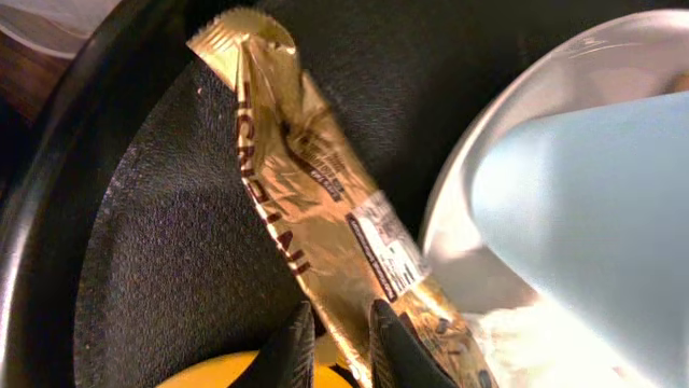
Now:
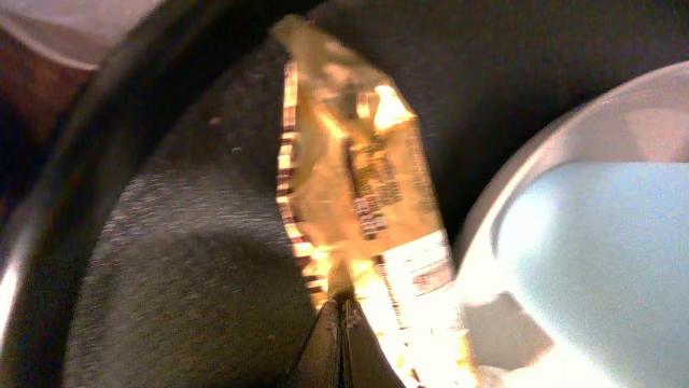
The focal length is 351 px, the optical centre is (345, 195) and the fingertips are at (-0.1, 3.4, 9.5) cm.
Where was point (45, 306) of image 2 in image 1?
[52, 268]
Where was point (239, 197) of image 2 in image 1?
[224, 162]
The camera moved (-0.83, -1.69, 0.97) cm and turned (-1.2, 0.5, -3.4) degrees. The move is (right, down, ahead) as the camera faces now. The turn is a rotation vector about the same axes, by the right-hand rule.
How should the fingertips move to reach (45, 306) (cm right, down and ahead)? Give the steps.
Same point in image 1: (52, 268)
Lens distortion: small
Corrected for the turn = (52, 268) rotated by (1.2, -0.5, 3.4) degrees = (44, 243)
Disparity in y = 243 - 306 = -63 px
Pixels from centre = 243 - 195 = 48 px
Depth = (focal length × move down - pixels from centre × move ahead) / disparity = (351 × (-1.69) - 48 × 0.97) / (-63) = (-593.19 - 46.56) / (-63) = -639.75 / (-63) = 10.2 cm
Right of the camera ≈ -8.9 cm
Down from the camera ≈ 3.3 cm
Offset = (right, down, depth) - fingertips = (-8.9, 3.3, 10.2) - (-0.1, 3.4, 9.5) = (-8.8, -0.1, 0.7) cm
Between the fingers? no
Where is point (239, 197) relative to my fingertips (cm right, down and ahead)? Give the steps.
Same point in image 1: (224, 162)
Lens distortion: small
Corrected for the turn = (224, 162) rotated by (1.2, -0.5, 3.4) degrees = (223, 147)
Disparity in y = 147 - 197 = -50 px
Pixels from centre = 147 - 195 = -48 px
Depth = (focal length × move down - pixels from centre × move ahead) / disparity = (351 × (-1.69) - (-48) × 0.97) / (-50) = (-593.19 - (-46.56)) / (-50) = -546.63 / (-50) = 10.9 cm
Right of the camera = (x - centre x) × depth / focal length = (239 - 345) × 10.9 / 351 = -3.3 cm
Down from the camera = (y - centre y) × depth / focal length = (197 - 195) × 10.9 / 351 = 0.1 cm
Offset = (right, down, depth) - fingertips = (-3.3, 0.1, 10.9) - (-0.1, 3.4, 9.5) = (-3.2, -3.3, 1.4) cm
Between the fingers? no
